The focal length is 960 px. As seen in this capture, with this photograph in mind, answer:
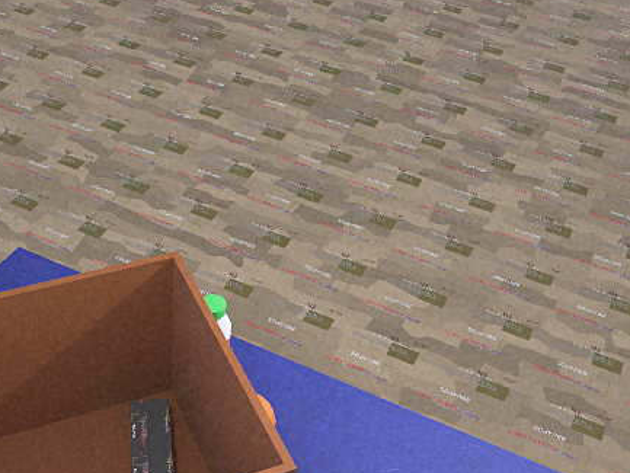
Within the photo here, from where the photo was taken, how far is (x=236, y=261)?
8.906 ft

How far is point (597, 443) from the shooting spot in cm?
236.5

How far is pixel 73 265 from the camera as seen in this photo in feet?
8.619

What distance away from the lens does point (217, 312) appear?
3.627ft

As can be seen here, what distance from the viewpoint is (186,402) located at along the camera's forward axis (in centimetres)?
110.0

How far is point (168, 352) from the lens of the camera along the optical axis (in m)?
1.111

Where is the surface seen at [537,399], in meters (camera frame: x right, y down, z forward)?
(0.554, 0.408, 2.449)

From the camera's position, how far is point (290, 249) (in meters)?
2.777

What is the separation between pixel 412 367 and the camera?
248.2 cm

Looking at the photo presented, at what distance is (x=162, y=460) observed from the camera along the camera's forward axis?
3.385ft
